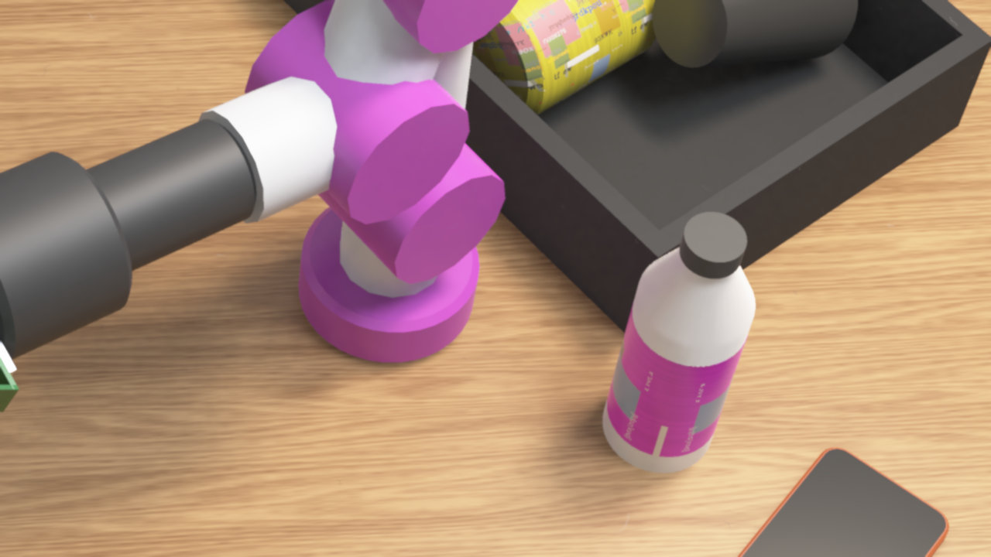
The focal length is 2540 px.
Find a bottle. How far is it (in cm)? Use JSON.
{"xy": [680, 348], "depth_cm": 121.7}
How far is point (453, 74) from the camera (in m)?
1.18
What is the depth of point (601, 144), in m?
1.43
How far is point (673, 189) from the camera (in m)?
1.41
